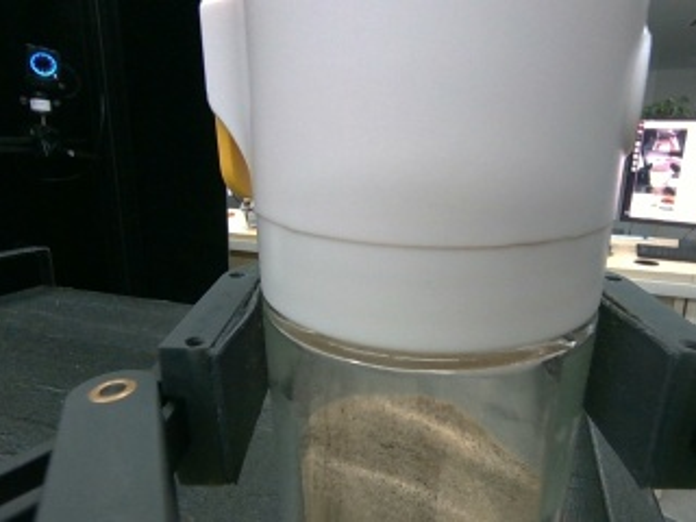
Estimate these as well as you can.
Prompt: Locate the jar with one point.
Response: (425, 218)

